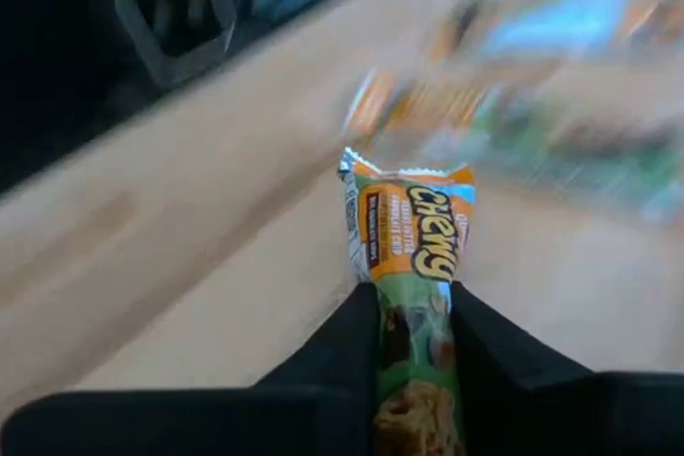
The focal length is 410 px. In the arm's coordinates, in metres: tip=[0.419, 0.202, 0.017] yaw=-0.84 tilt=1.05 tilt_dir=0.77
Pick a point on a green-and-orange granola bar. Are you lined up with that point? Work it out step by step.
Green-and-orange granola bar: pixel (412, 247)
Going straight down, the gripper lands at: (405, 299)
Error right in the picture ≈ 0.001 m
Error up in the picture ≈ 0.004 m
Picture right, in the arm's axes = (cos(yaw), sin(yaw)) = (cos(-0.84), sin(-0.84)) = (0.667, -0.745)
Picture up, in the arm's axes = (-sin(yaw), cos(yaw)) = (0.745, 0.667)
Move = error right × picture right + error up × picture up = 0.001 × (0.667, -0.745) + 0.004 × (0.745, 0.667) = (0.004, 0.002) m
Target = tip + move = (0.419, 0.202) + (0.004, 0.002) = (0.423, 0.204) m
Distance to move = √(0.004² + 0.002²) = 0.004 m
Lined up (within 0.02 m)? 0.004 < 0.02, so yes
